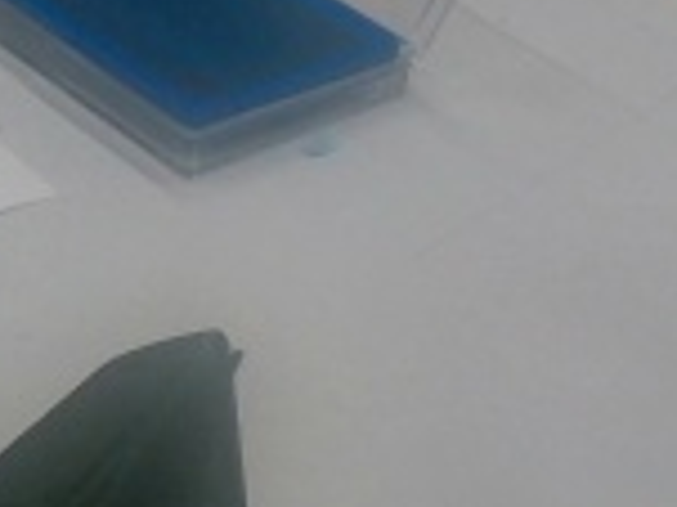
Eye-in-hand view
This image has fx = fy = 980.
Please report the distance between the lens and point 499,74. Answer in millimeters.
approx. 337 mm
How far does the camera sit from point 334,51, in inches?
approx. 11.5 in
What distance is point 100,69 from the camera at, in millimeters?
approx. 264 mm
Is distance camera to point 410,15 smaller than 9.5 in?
no
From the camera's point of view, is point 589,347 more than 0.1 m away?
yes
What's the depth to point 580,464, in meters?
approx. 0.202 m
